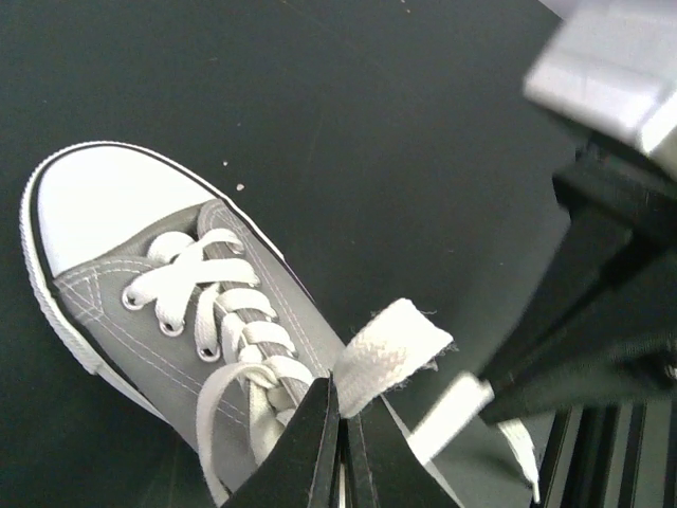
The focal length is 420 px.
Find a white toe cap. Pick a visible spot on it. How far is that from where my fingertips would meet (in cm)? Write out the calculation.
Where the fingertips would meet: at (342, 401), depth ~ 9.6 cm
White toe cap: at (102, 191), depth ~ 16.1 cm
Ahead = object depth - fingertip depth = 16.1 - 9.6 = 6.5 cm
Right of the fingertips ~ -9.3 cm
Down from the fingertips ~ -5.9 cm
Straight-line distance = sqrt(ahead**2 + right**2 + down**2) = sqrt(6.5**2 + (-9.3)**2 + (-5.9)**2) = 12.8 cm
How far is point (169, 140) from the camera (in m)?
0.232
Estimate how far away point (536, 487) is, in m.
0.220
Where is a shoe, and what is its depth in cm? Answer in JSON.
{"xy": [159, 283], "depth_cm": 13.9}
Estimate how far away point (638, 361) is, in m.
0.143
